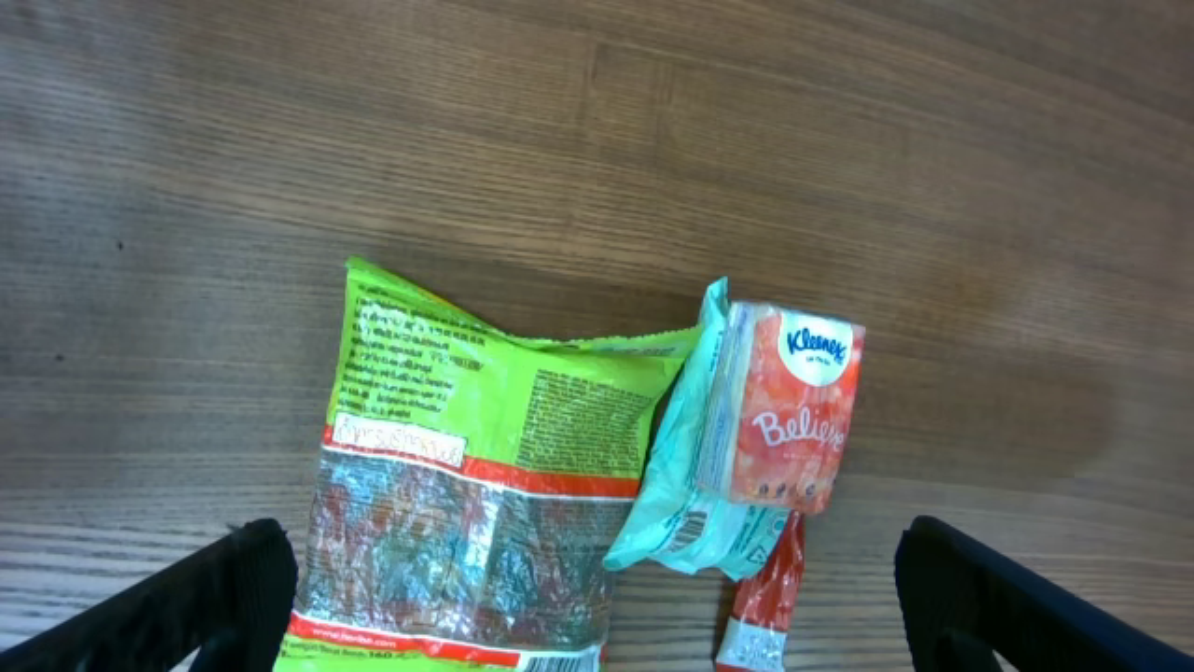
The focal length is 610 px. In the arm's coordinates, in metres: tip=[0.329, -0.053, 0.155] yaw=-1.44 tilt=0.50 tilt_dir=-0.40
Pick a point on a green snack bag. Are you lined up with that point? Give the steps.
Green snack bag: pixel (487, 428)
Going straight down, the gripper lands at: (499, 413)
Offset right in the picture ≈ -0.004 m
Offset up in the picture ≈ -0.006 m
Picture right, in the arm's axes = (cos(yaw), sin(yaw)) = (cos(-1.44), sin(-1.44)) = (0.130, -0.991)
Picture up, in the arm's axes = (-sin(yaw), cos(yaw)) = (0.991, 0.130)
Move = offset right · picture right + offset up · picture up = -0.004 · (0.130, -0.991) + (-0.006) · (0.991, 0.130) = (-0.006, 0.003) m
Target = tip + move = (0.329, -0.053) + (-0.006, 0.003) = (0.323, -0.050) m
Distance to move = √((-0.006)² + 0.003²) = 0.007 m
Lined up (within 0.02 m)? 0.007 < 0.02, so yes
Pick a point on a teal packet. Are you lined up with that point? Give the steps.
Teal packet: pixel (691, 531)
Going straight down, the gripper lands at: (499, 413)
Offset right in the picture ≈ 0.077 m
Offset up in the picture ≈ -0.049 m
Picture right, in the arm's axes = (cos(yaw), sin(yaw)) = (cos(-1.44), sin(-1.44)) = (0.130, -0.991)
Picture up, in the arm's axes = (-sin(yaw), cos(yaw)) = (0.991, 0.130)
Move = offset right · picture right + offset up · picture up = 0.077 · (0.130, -0.991) + (-0.049) · (0.991, 0.130) = (-0.039, -0.083) m
Target = tip + move = (0.329, -0.053) + (-0.039, -0.083) = (0.290, -0.136) m
Distance to move = √((-0.039)² + (-0.083)²) = 0.092 m
Lined up (within 0.02 m)? 0.092 ≥ 0.02, so no
